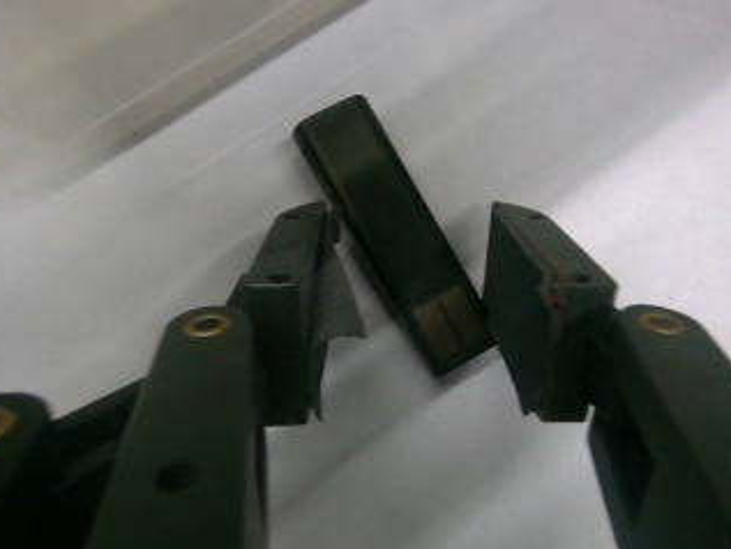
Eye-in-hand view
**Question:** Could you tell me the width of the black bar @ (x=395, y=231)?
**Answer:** 1.7cm

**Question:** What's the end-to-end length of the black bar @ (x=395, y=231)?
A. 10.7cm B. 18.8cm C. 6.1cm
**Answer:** C

